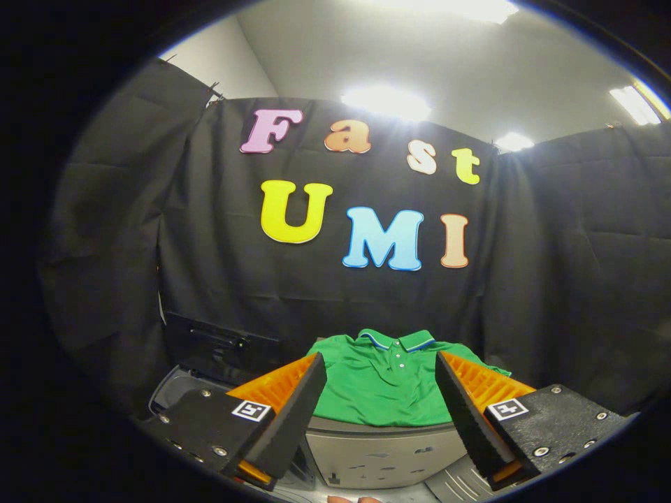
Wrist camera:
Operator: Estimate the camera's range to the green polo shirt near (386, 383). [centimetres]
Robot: Maybe 32.7 centimetres.
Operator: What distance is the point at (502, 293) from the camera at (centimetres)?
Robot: It's roughly 86.7 centimetres from the lens.
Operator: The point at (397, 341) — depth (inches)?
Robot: Estimated at 18.5 inches.
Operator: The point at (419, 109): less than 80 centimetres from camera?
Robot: No
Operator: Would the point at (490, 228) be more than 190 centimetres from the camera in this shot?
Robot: No
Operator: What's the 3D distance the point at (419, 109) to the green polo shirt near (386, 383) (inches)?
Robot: Looks like 112.5 inches.
